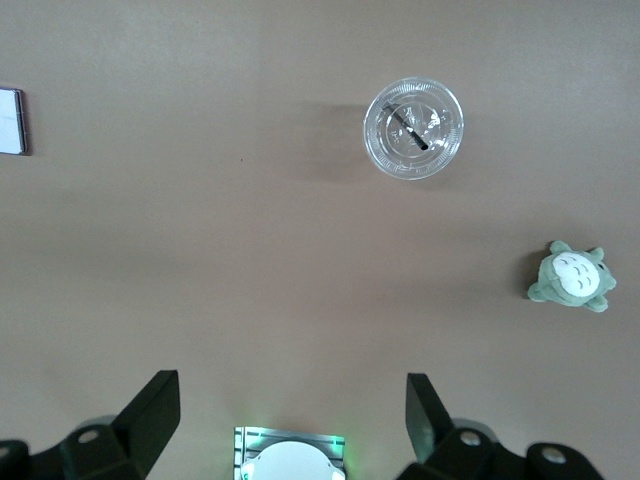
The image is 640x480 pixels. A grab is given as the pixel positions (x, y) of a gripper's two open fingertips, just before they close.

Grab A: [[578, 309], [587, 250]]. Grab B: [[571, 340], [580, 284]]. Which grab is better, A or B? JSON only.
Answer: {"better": "A", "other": "finger_hits_object"}

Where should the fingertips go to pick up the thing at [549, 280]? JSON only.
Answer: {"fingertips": [[580, 250], [581, 309]]}

